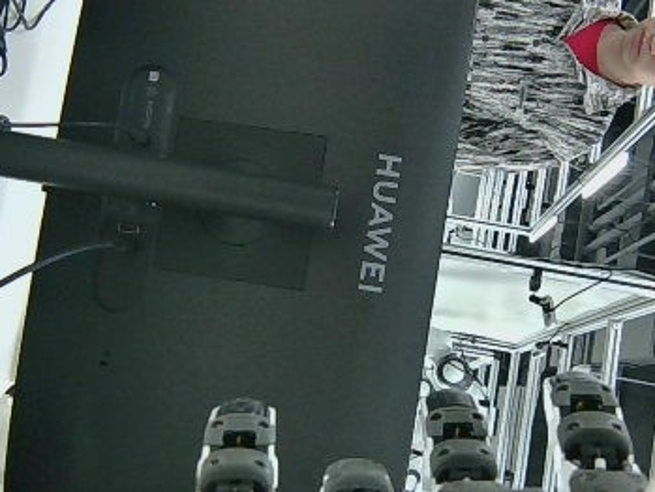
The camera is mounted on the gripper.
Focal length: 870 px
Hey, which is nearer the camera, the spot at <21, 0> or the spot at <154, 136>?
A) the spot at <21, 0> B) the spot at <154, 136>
B
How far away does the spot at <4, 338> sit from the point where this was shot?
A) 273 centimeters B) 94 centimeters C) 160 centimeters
B
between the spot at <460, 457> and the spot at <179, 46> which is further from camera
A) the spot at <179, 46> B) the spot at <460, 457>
A
